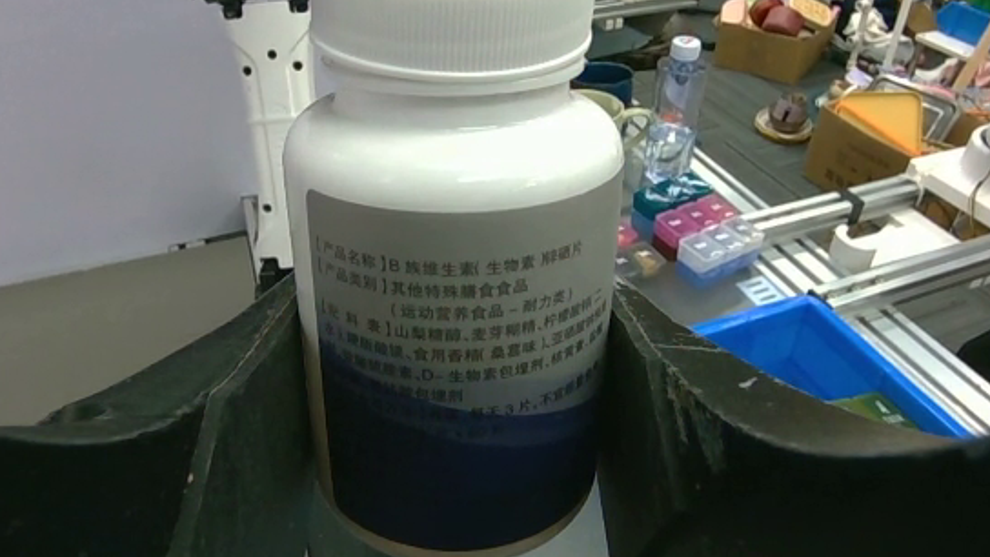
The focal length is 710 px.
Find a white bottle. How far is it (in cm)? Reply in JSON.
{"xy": [450, 243], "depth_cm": 8.7}
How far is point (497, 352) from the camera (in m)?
0.09
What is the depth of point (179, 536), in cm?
6.6
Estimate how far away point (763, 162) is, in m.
2.42
